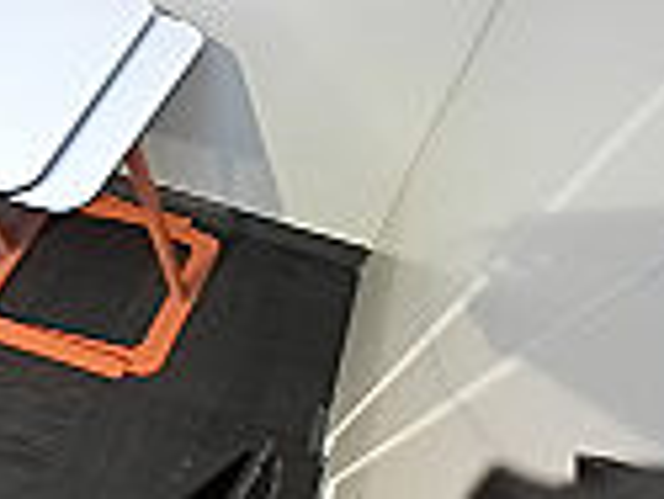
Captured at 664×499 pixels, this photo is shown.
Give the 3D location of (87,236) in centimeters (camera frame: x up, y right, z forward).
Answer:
(3.4, -62.2, 121.4)

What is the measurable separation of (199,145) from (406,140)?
49.1 cm

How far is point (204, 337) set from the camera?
1.159 meters

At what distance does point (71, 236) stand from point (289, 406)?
69.3 cm

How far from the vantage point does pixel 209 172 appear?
1214mm

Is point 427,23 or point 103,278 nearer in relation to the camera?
point 427,23

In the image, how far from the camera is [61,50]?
65.0cm

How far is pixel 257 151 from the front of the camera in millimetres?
1128

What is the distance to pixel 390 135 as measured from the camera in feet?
3.351

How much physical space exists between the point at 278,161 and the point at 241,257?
0.309 m

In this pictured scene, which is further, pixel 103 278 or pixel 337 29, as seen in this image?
pixel 103 278

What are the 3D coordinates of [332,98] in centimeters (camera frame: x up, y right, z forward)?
(30.7, 0.0, 97.5)

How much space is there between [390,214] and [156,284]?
0.609 m

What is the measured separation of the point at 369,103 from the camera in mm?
968

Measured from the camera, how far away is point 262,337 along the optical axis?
1.197 metres

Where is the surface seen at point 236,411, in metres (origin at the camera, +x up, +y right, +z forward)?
(-0.372, -0.219, 1.081)

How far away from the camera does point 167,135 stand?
3.723 feet

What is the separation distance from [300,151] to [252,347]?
1.610 ft

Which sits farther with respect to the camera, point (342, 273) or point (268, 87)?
point (342, 273)

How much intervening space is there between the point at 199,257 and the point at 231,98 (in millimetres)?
448

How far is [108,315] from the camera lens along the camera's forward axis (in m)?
1.117
